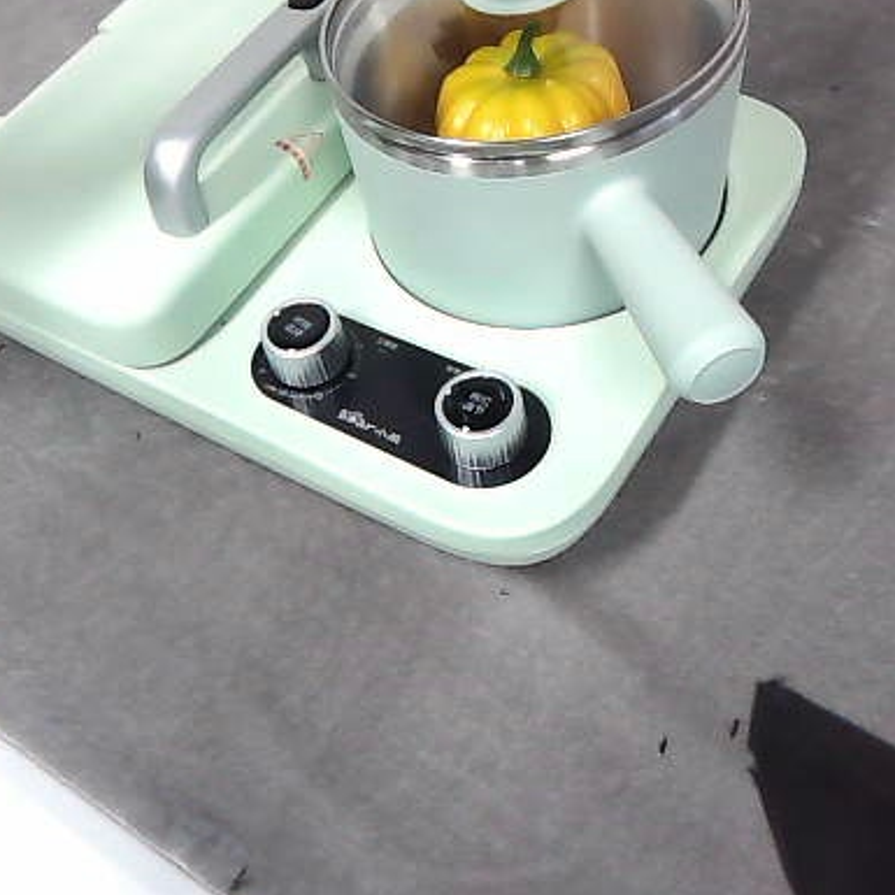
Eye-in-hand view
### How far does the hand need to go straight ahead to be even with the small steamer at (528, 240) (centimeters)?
Depth-wise, along the approach, the small steamer at (528, 240) lies in front of the fingers by 28.5 centimetres.

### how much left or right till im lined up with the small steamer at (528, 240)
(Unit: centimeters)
Relative to the jaws, the side-to-side position of the small steamer at (528, 240) is 6.2 centimetres right.

